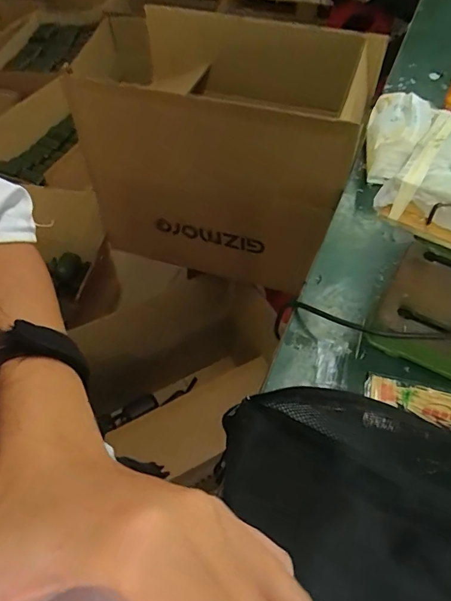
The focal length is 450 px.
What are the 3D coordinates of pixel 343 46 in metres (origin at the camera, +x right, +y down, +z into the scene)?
(0.201, -0.432, 0.765)

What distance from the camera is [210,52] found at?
0.952m

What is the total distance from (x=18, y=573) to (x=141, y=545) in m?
0.041

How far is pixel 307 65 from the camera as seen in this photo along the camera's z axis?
830mm

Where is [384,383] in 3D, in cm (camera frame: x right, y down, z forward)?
(19.0, 9.9, 53.2)

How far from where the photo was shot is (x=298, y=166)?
0.733 meters

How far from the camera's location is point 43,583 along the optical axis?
130mm

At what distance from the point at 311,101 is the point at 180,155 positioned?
284 millimetres

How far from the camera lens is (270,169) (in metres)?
0.758

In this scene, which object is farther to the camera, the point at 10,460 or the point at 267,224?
the point at 267,224

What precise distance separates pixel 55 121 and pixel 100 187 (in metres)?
0.805

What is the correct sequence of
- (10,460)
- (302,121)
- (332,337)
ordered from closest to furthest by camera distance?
(10,460)
(332,337)
(302,121)

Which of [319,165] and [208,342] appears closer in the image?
[319,165]

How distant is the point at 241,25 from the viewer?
0.856 m

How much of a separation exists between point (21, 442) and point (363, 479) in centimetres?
36.9

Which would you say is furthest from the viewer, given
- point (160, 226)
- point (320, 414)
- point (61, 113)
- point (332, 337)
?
point (61, 113)

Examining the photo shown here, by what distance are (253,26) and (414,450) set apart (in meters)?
0.794

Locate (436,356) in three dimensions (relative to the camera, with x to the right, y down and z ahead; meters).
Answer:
(0.248, 0.066, 0.525)

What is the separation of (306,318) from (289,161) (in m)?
0.290

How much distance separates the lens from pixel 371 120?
2.665 feet

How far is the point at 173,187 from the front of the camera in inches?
33.93

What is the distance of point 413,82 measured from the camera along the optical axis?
94.0cm

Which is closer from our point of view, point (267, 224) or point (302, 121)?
point (302, 121)
